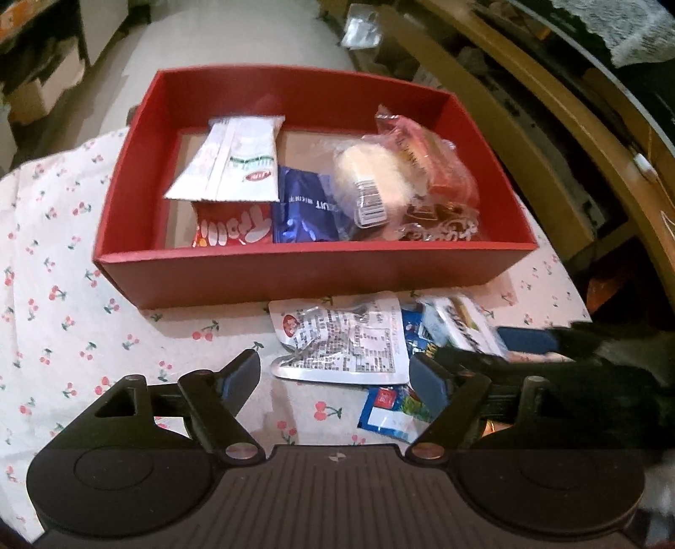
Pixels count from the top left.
Prompt: Looking at this photo, what's the depth of the white snack packet located at (x=345, y=340) in centimeters? Just the number.
Response: 19.3

Prompt: Say which is nearer to the lens: the red box located at (x=155, y=275) or the blue packet located at (x=395, y=412).
Response: red box

Prompt: Find the true width of the white snack packet located at (x=345, y=340). Measure in centimeters. Just the number.
Response: 8.0

Prompt: How far is the blue packet located at (x=395, y=412) away from the white snack packet located at (x=345, y=340) in centimeters? Just the number.
Response: 5.8

Prompt: Between the red box located at (x=155, y=275) and the cherry-print cloth located at (x=71, y=336), how far is it in centimeters? Just the number.
Response: 9.9

